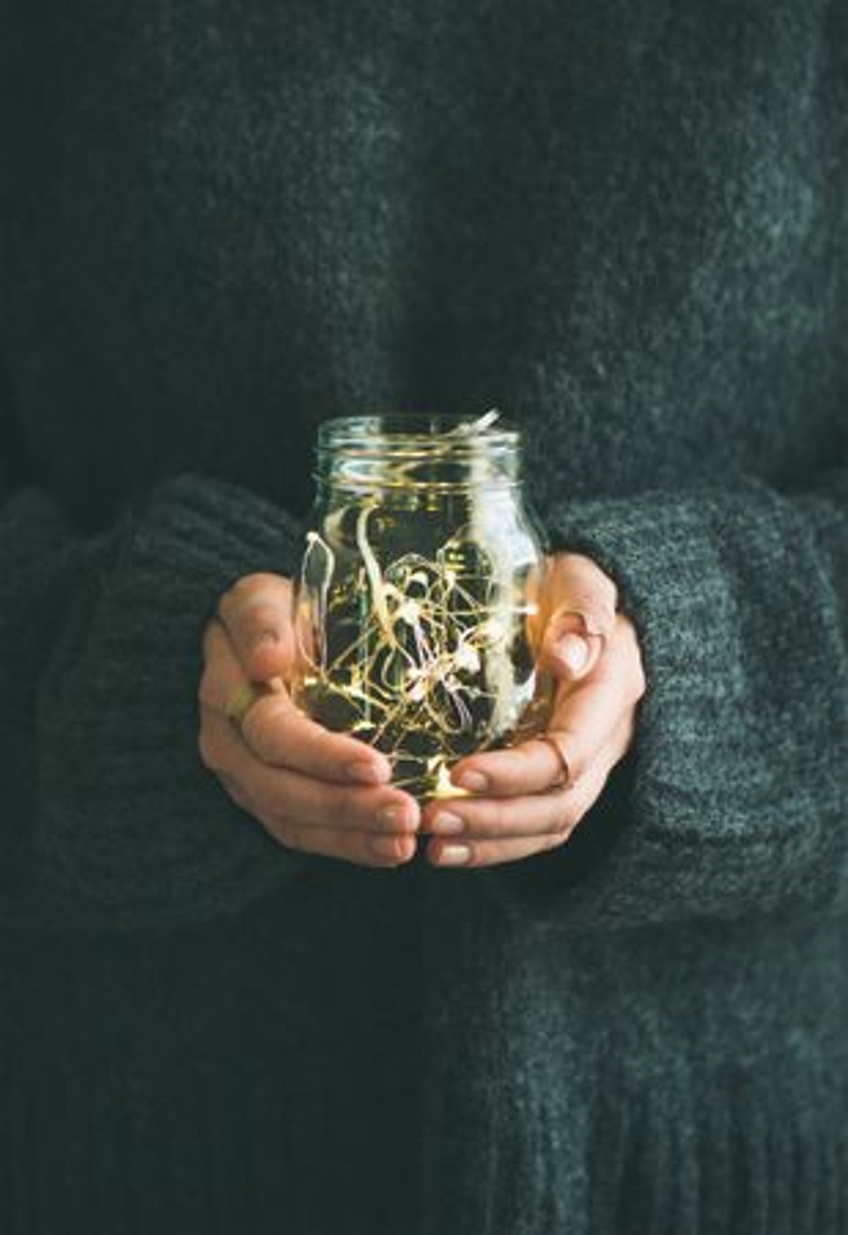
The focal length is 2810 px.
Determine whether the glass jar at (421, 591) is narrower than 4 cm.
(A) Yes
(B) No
B

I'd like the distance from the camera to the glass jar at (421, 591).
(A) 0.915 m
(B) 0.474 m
A

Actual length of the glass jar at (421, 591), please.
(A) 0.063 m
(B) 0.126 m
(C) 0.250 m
B

